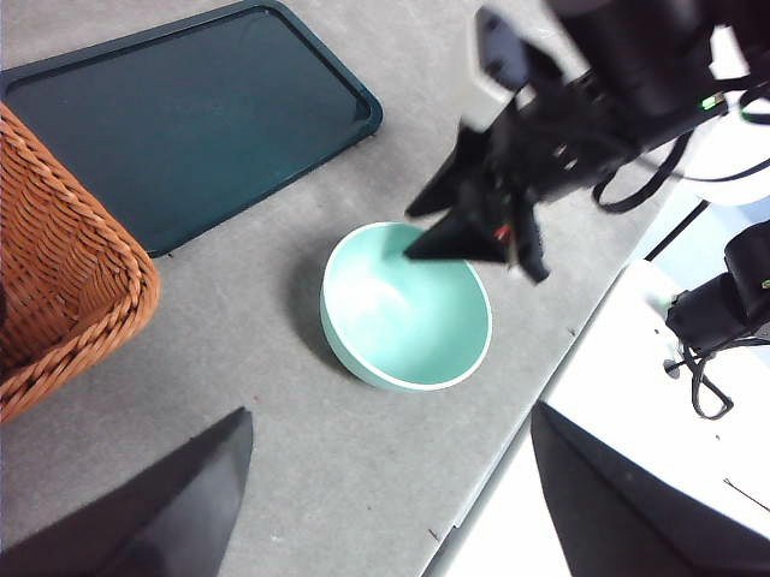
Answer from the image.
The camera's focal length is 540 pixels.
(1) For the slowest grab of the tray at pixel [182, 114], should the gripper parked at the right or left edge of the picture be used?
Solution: right
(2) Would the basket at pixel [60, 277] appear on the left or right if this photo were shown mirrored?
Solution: right
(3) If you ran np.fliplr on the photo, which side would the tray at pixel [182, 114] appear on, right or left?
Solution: right
